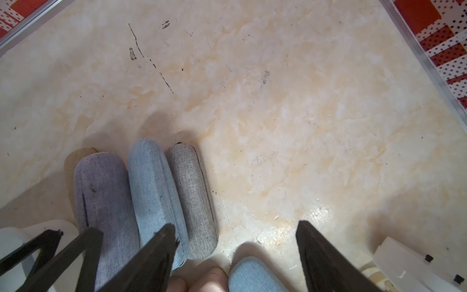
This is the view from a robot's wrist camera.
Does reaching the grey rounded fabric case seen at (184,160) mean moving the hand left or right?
Left
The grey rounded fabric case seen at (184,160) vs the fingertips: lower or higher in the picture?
Higher
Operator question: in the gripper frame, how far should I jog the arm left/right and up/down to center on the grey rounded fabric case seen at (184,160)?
Left: 76 mm, down: 39 mm
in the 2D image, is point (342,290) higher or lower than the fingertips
Lower
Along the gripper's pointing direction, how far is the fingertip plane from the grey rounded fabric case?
~140 mm
